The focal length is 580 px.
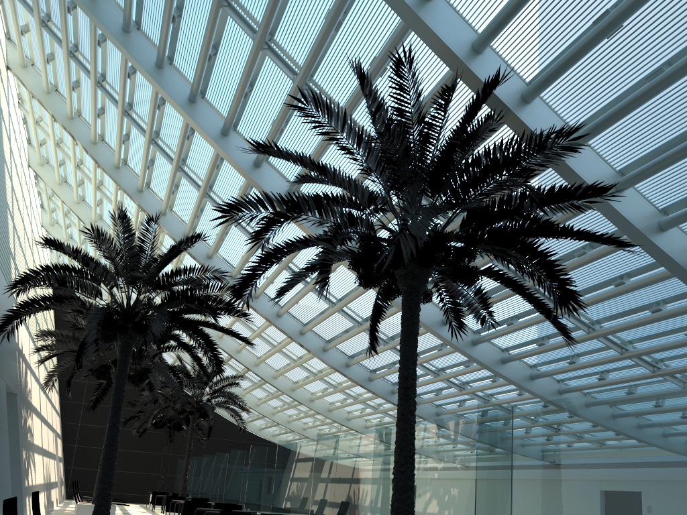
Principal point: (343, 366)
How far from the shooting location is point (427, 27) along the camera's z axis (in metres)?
7.76

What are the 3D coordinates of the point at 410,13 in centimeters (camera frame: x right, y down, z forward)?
(88, -467, 774)

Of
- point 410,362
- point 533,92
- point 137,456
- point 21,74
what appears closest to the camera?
point 410,362

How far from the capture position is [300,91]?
637cm

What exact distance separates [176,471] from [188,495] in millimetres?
7347

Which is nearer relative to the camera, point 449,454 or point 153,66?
point 449,454

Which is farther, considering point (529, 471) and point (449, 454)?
point (449, 454)

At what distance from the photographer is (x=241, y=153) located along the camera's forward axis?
42.8ft

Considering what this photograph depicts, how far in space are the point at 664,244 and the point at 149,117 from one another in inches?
469

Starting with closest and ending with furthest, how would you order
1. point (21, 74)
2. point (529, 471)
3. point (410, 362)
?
point (529, 471) → point (410, 362) → point (21, 74)

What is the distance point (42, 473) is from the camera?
1934cm

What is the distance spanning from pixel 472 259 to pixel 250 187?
891 cm

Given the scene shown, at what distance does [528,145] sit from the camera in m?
6.48

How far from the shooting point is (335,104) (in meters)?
10.7

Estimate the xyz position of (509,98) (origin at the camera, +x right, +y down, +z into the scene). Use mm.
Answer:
(2291, -3691, 8069)

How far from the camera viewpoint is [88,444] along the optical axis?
110ft

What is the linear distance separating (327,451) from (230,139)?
283 inches

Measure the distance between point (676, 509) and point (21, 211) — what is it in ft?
65.2

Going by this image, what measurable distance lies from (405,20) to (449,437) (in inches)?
226

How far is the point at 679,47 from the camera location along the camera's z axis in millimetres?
25731

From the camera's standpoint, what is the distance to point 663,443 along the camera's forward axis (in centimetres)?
520

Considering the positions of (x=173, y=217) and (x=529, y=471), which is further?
(x=173, y=217)

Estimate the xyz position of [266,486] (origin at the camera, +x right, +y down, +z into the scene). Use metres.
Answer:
(-2.23, 3.49, 16.96)
